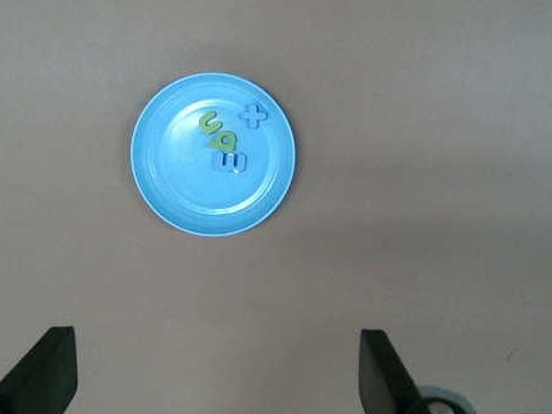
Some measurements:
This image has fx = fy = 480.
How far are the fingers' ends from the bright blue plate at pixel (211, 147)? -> Roughly 17.7 inches.
